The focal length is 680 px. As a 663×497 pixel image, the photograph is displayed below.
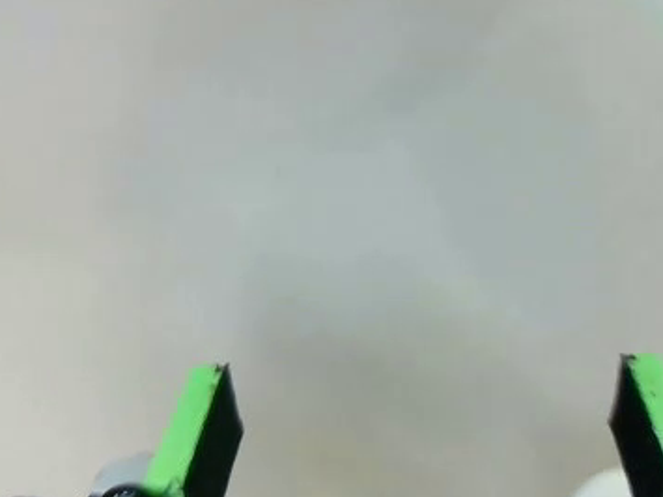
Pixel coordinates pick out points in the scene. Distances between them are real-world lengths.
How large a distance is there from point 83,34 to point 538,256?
0.875 feet

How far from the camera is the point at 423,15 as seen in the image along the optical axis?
0.345m

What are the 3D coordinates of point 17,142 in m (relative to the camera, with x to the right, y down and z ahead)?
(-0.164, -0.052, 0.326)

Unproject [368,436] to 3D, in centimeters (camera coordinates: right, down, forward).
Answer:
(1.8, 9.3, 32.9)

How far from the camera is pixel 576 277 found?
13.45 inches

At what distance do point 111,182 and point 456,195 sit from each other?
0.573ft

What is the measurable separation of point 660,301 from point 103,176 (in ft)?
0.994

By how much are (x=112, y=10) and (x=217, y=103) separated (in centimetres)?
7.9

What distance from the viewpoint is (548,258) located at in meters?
0.341

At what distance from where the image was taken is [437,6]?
346 mm

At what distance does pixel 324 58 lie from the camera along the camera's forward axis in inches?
13.37

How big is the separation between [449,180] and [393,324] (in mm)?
78

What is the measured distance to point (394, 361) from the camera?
1.090ft

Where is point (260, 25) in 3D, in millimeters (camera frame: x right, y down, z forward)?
(-38, -115, 338)

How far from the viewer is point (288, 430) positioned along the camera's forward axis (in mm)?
327

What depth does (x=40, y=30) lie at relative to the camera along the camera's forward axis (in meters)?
0.330

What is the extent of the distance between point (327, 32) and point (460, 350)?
176mm

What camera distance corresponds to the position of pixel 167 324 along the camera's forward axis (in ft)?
1.070
